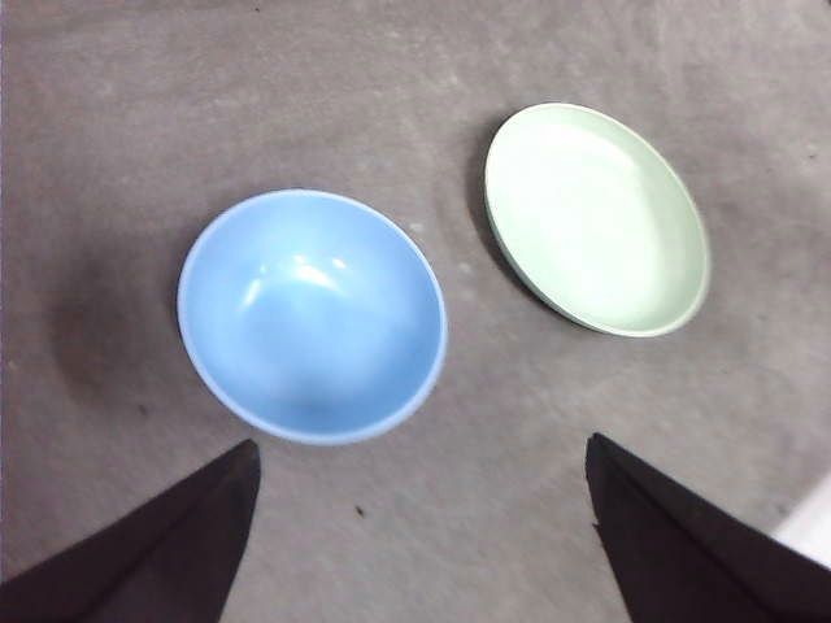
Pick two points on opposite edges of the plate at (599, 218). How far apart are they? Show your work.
Real span ≈ 20.2 cm
Opposite edges: (500, 126), (691, 317)
Span in pixels = sqrt((691 - 500)^2 + (317 - 126)^2) = 270 px
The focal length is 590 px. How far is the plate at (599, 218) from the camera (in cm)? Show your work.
Depth = focal length * real span / span in pixels = 590 * 20.2 / 270 = 44.1 cm
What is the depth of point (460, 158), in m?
0.45
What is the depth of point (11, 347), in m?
0.29
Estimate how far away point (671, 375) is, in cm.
44.8
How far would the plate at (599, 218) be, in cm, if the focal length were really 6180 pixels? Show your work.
Depth = focal length * real span / span in pixels = 6180 * 20.2 / 270 = 462.4 cm
